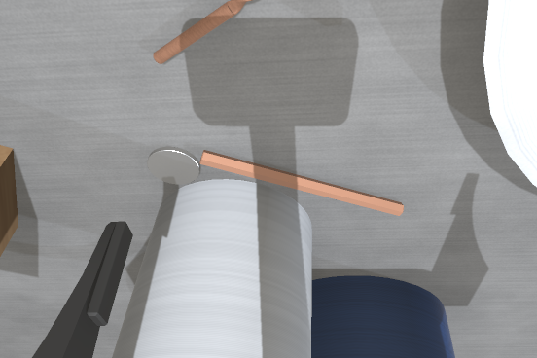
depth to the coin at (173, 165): 16.2 centimetres.
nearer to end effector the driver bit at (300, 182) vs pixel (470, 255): The driver bit at (300, 182).
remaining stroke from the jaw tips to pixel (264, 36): 4.6 centimetres.
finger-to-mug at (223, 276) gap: 5.2 centimetres.
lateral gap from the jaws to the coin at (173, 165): Left: 5.7 centimetres.
